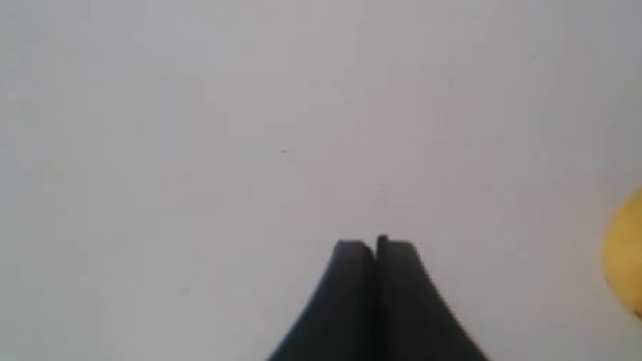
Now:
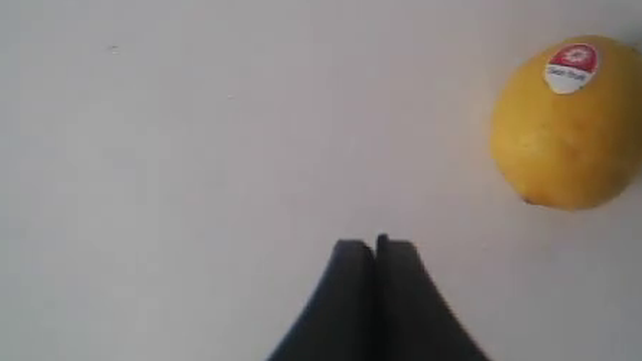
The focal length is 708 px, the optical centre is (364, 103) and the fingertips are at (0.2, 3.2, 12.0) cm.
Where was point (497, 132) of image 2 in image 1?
[607, 245]
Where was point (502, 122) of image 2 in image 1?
[612, 235]
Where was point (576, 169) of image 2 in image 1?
out of view
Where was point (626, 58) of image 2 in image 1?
out of view
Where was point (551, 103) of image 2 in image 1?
out of view
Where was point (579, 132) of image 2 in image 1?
out of view
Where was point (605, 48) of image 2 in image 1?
out of view
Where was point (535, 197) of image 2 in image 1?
out of view
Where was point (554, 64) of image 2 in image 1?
out of view
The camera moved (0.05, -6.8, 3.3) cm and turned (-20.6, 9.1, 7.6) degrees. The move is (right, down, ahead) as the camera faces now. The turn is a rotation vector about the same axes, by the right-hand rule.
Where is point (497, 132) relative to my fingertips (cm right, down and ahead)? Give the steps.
In image 1: (607, 245)
Lens distortion: small
With the camera's turn undone = (607, 245) rotated by (20.6, -9.1, -7.6) degrees = (485, -38)
Disparity in y = -38 − 132 = -170 px
Pixels from centre = -38 − 103 = -141 px
Depth = (focal length × move down − pixels from centre × move ahead) ÷ disparity = (708 × (-6.8) − (-141) × 3.3) ÷ (-170) = (-4814.4 − (-465.3)) ÷ (-170) = -4349.1 ÷ (-170) = 25.6 cm
Right of the camera = (x − centre x) × depth ÷ focal length = (497 − 364) × 25.6 ÷ 708 = 4.8 cm
Down from the camera = (y − centre y) × depth ÷ focal length = (132 − 103) × 25.6 ÷ 708 = 1.0 cm
Offset = (right, down, depth) − fingertips = (4.8, 1.0, 25.6) − (0.2, 3.2, 12.0) = (4.6, -2.2, 13.6) cm
Would the fingertips close on that exact spot? no
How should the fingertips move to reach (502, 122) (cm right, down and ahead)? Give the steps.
In image 1: (612, 235)
Lens distortion: small
With the camera's turn undone = (612, 235) rotated by (20.6, -9.1, -7.6) degrees = (490, -48)
Disparity in y = -48 − 122 = -170 px
Pixels from centre = -48 − 103 = -151 px
Depth = (focal length × move down − pixels from centre × move ahead) ÷ disparity = (708 × (-6.8) − (-151) × 3.3) ÷ (-170) = (-4814.4 − (-498.3)) ÷ (-170) = -4316.1 ÷ (-170) = 25.4 cm
Right of the camera = (x − centre x) × depth ÷ focal length = (502 − 364) × 25.4 ÷ 708 = 5.0 cm
Down from the camera = (y − centre y) × depth ÷ focal length = (122 − 103) × 25.4 ÷ 708 = 0.7 cm
Offset = (right, down, depth) − fingertips = (5.0, 0.7, 25.4) − (0.2, 3.2, 12.0) = (4.8, -2.5, 13.4) cm
Would the fingertips close on that exact spot? no
